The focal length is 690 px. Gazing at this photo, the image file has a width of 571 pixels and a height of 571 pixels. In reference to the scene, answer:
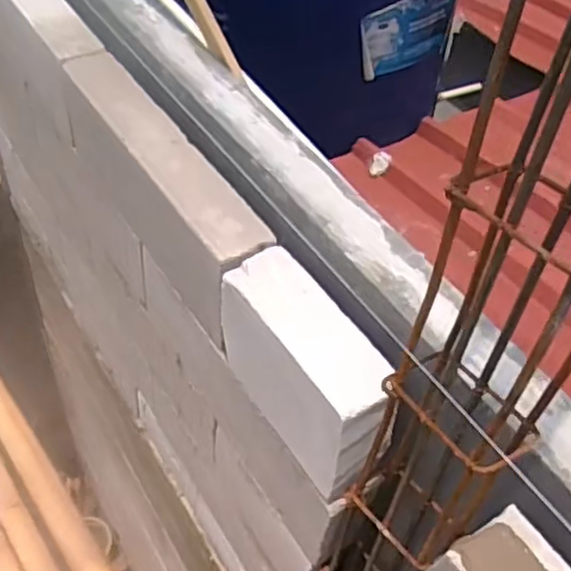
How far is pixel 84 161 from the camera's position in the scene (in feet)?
4.625

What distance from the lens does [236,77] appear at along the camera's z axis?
1188mm

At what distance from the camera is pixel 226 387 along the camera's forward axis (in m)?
1.132

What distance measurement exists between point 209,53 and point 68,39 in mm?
308

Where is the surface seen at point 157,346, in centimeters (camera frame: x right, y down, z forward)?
(-25.8, 12.4, 139.5)

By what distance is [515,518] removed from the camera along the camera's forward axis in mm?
733

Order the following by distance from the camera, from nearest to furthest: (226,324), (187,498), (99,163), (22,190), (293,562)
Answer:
(226,324) → (293,562) → (99,163) → (187,498) → (22,190)

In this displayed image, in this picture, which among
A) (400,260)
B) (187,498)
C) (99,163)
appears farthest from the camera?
(187,498)

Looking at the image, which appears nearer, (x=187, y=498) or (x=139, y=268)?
(x=139, y=268)

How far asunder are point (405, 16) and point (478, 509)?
1.276 metres

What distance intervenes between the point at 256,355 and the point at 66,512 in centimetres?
85.5

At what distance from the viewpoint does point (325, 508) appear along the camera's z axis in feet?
3.158

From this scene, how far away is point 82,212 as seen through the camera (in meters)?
1.605

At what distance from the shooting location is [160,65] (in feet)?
3.919

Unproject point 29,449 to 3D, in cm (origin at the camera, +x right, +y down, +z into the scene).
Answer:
(-63.2, 40.5, 169.2)

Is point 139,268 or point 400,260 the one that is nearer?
point 400,260

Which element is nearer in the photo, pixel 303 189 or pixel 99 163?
pixel 303 189

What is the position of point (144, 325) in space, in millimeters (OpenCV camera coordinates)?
(-289, 83, 1414)

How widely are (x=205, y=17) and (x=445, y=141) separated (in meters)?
0.987

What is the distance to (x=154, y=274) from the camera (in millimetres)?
1272

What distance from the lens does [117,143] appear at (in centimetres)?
116.5

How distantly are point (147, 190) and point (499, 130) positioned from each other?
1.673 meters

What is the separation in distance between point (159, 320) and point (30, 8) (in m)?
0.689
